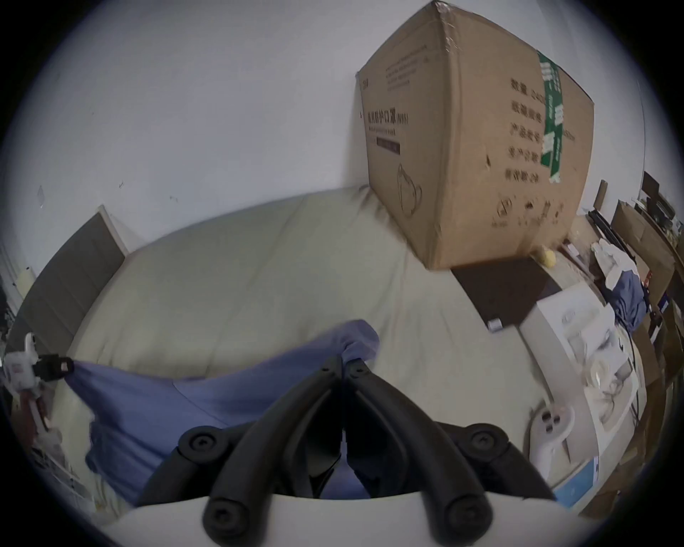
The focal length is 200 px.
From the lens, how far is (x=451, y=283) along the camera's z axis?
0.353 metres

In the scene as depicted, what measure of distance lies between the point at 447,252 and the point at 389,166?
30.7cm

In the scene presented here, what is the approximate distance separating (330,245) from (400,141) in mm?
299

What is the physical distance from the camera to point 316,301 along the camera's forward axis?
358 millimetres

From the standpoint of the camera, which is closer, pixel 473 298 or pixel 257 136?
pixel 473 298

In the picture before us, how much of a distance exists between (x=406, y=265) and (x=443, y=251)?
82 millimetres

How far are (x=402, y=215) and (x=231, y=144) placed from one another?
734 millimetres

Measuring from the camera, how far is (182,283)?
0.450 metres

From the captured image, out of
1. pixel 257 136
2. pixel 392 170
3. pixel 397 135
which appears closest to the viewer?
pixel 397 135

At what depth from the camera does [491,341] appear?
249 mm

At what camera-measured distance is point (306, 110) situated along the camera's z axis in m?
0.612

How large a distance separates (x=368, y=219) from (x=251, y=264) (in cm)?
34.6

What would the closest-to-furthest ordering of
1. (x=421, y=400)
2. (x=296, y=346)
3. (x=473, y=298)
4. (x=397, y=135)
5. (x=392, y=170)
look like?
(x=421, y=400)
(x=296, y=346)
(x=473, y=298)
(x=397, y=135)
(x=392, y=170)

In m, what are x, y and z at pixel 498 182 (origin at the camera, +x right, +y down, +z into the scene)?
(0.269, -0.157, 0.257)

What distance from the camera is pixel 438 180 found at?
28.4 centimetres

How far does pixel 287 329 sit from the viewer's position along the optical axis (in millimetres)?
316

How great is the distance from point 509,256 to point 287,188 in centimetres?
84.3

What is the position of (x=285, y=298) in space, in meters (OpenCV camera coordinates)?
(-0.104, 0.047, 0.369)

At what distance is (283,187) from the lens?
808mm

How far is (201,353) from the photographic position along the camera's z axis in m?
0.285

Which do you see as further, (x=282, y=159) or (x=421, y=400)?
(x=282, y=159)

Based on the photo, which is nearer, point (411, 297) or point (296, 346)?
point (296, 346)

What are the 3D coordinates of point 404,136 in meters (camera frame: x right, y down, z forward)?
(0.135, -0.296, 0.359)
